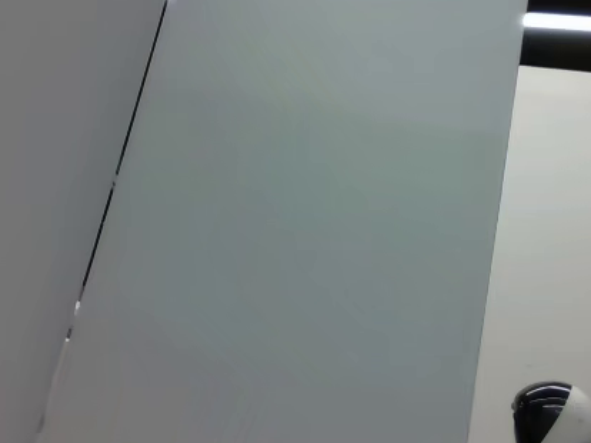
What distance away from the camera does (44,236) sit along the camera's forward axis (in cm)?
80.3

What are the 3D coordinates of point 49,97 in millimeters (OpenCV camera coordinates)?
(-218, -110, 764)

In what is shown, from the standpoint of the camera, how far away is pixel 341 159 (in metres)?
0.91

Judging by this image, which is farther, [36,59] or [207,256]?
[207,256]

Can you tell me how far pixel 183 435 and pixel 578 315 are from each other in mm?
2301

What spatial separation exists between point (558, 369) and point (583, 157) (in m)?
0.76

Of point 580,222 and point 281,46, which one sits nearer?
point 281,46

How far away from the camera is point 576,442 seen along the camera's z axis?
6.658 feet

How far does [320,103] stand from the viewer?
3.062 feet

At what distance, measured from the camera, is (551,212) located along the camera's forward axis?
9.940ft

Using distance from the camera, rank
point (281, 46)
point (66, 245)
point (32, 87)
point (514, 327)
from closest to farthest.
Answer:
point (32, 87)
point (66, 245)
point (281, 46)
point (514, 327)

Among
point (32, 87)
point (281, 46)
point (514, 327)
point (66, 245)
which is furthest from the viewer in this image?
point (514, 327)

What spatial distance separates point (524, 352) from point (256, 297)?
2171mm

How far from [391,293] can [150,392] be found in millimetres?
254

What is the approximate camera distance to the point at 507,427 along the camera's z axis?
2.79 m

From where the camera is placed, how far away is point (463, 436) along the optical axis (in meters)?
0.81

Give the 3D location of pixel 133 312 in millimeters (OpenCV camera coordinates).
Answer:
(-165, 92, 884)

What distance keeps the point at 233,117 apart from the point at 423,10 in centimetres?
24.0

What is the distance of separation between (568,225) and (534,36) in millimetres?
1480

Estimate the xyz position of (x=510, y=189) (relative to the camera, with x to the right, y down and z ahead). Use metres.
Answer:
(0.751, -0.114, 3.075)

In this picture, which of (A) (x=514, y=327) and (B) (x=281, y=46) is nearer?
(B) (x=281, y=46)

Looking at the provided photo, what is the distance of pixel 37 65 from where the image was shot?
0.74m

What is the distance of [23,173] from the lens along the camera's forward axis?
0.74m
